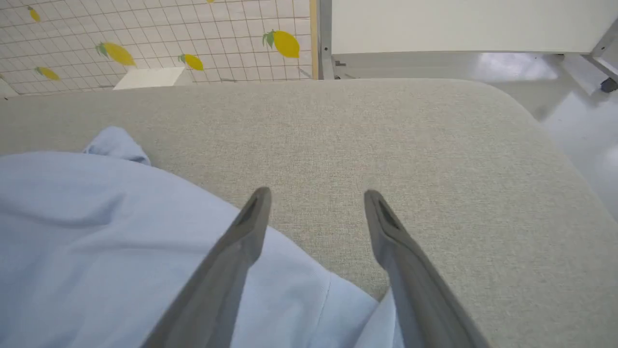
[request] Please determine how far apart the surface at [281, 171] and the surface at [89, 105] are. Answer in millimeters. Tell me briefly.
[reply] Taking depth into account, the surface at [281, 171] and the surface at [89, 105] are 338 mm apart.
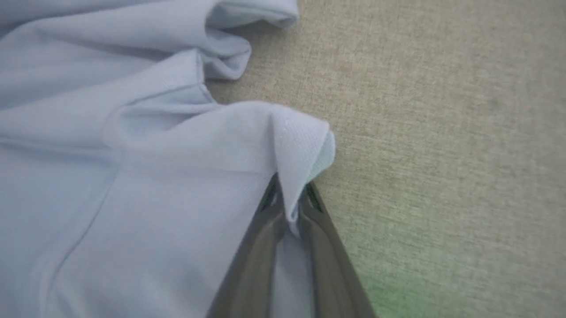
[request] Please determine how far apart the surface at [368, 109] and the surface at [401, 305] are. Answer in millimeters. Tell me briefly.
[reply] Taking depth into account, the surface at [368, 109] and the surface at [401, 305] are 78 mm apart.
